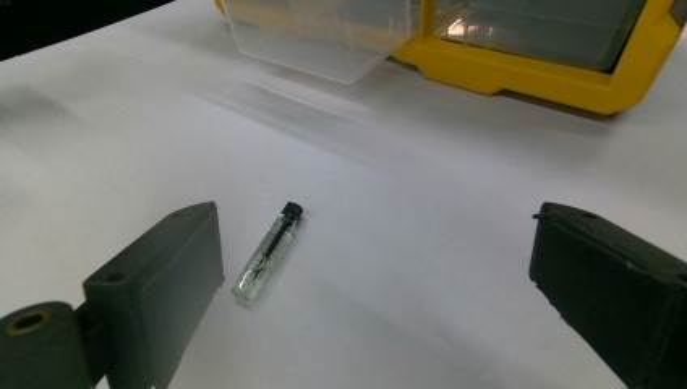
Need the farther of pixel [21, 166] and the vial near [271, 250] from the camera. Probably pixel [21, 166].
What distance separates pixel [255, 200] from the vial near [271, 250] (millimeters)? I get 41 millimetres.
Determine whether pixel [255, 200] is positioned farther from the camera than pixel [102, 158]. No
